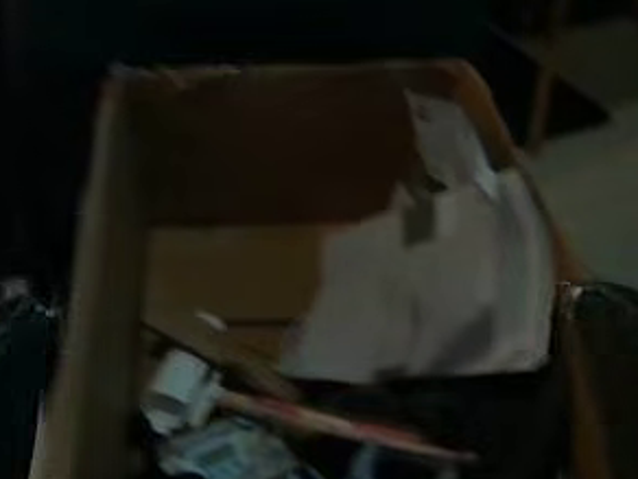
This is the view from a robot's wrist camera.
(1) how far away is point (272, 73) from the camera in this shot
A: 39.3 cm B: 73.5 cm C: 21.0 cm
Solution: B
(2) Quick one: depth of point (282, 471)?
A: 60.6 cm B: 110.2 cm
Solution: A
(3) Tell me the distance from the viewpoint to point (317, 289).
A: 77.0 cm B: 44.6 cm
Solution: A
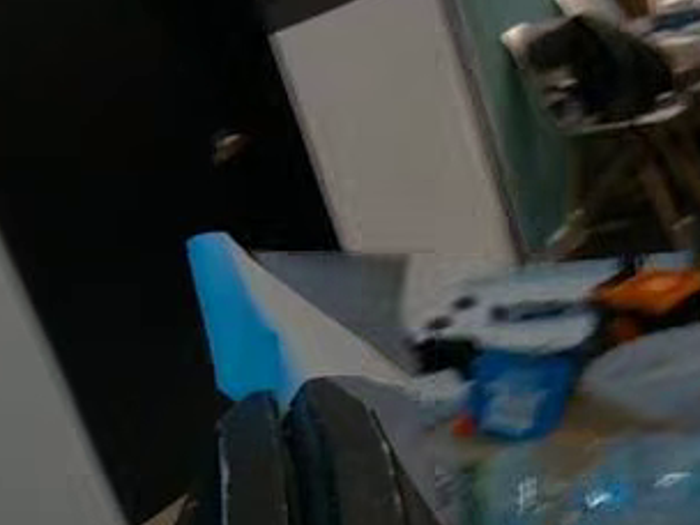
(4) how far away is point (597, 459) from the camera in this shot
A: 14.4 cm B: 61.4 cm C: 29.7 cm
Solution: B
(5) Quick one: depth of point (498, 360)?
A: 111.8 cm B: 74.4 cm
Solution: B
(6) Tell me the distance from the viewpoint to point (291, 493).
A: 12.5 cm B: 8.6 cm
Solution: B
